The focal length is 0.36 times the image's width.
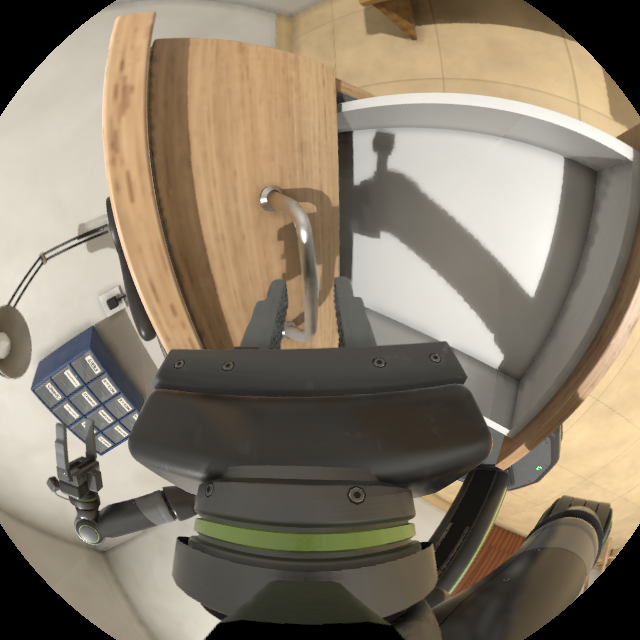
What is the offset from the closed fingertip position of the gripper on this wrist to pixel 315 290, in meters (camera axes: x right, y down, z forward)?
(0.003, 0.000, 0.005)

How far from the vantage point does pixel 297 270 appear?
20.9 centimetres

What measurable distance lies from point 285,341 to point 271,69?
25.5 centimetres

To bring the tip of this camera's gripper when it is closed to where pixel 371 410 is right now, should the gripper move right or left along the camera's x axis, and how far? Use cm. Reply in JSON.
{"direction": "right", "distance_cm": 2.0}

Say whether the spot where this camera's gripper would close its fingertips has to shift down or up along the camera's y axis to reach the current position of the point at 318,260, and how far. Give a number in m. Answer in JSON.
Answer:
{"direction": "up", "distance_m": 0.038}

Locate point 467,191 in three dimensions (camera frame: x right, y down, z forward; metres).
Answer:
(0.186, -0.162, 0.214)

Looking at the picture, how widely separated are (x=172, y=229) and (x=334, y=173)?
15.5 centimetres

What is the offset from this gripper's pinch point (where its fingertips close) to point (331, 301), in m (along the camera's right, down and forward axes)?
(0.020, 0.000, 0.105)

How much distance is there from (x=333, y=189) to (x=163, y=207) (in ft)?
0.506

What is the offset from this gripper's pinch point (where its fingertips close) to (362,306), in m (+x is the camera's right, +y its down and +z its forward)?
(0.030, 0.014, -0.039)

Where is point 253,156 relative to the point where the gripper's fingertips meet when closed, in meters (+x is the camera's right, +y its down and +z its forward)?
(-0.041, -0.095, -0.033)

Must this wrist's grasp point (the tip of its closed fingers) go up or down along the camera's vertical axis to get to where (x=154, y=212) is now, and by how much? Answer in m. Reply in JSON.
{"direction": "up", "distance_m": 0.034}

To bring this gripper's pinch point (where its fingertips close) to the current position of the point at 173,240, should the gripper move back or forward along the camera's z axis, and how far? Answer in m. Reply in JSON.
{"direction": "back", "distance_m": 0.045}

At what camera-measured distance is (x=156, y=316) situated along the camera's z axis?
0.111 m

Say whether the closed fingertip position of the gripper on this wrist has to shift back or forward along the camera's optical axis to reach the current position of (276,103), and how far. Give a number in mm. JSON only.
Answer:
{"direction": "back", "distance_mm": 47}

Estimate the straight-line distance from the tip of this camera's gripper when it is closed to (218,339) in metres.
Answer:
0.086

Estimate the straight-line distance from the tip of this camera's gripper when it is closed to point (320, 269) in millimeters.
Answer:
76

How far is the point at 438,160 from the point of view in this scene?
218 millimetres

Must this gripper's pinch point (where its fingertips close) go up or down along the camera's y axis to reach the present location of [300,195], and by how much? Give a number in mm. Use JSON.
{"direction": "up", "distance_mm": 85}

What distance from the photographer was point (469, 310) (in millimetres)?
287
